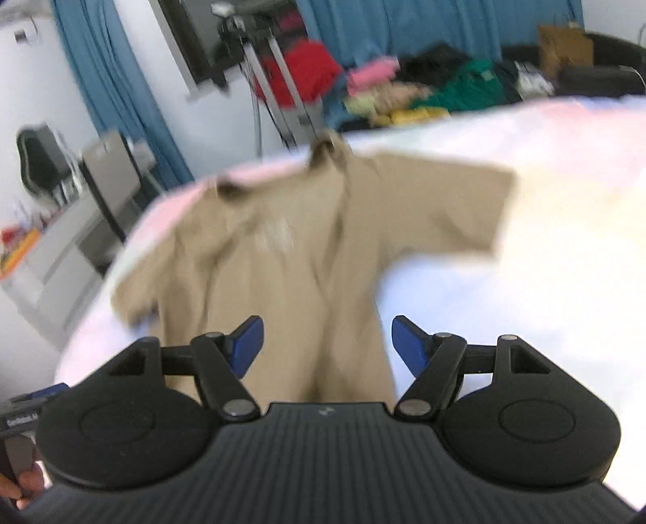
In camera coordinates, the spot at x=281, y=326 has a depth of 28 cm.
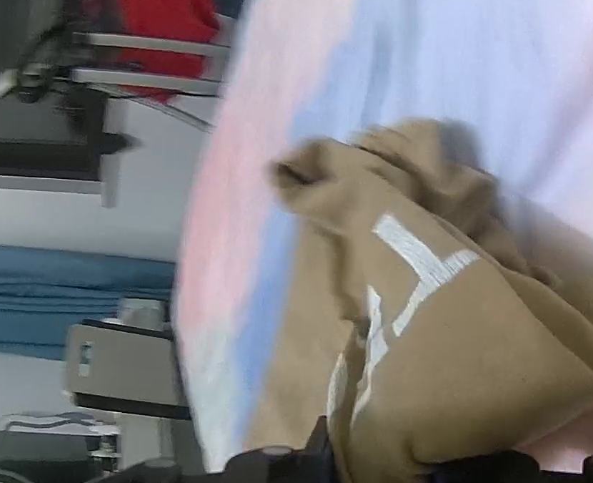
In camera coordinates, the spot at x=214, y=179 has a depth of 70 cm.
